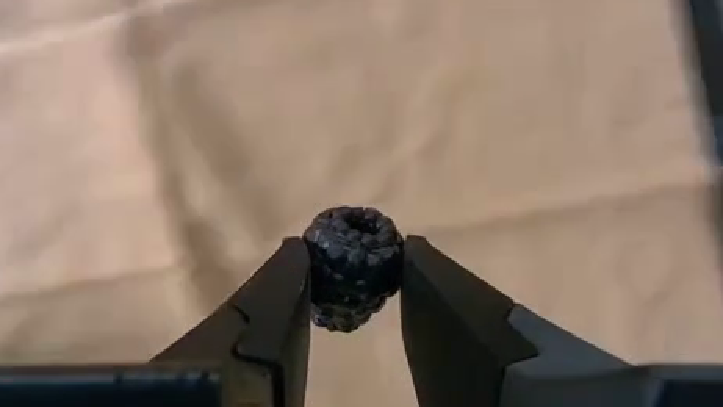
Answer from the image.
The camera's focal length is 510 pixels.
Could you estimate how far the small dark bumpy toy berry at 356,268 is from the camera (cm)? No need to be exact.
10 centimetres

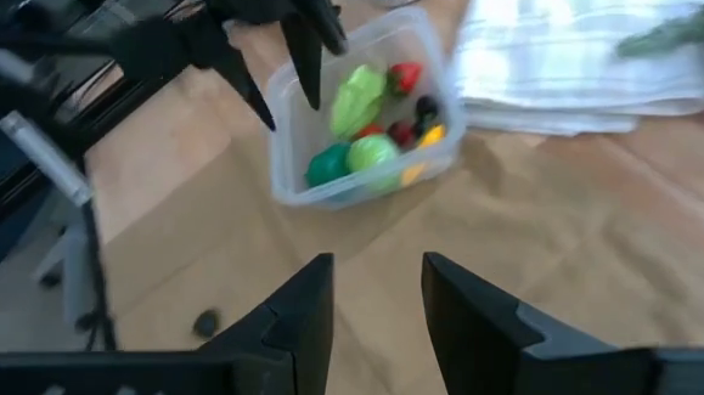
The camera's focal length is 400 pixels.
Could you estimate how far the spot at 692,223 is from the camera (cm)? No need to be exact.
28 centimetres

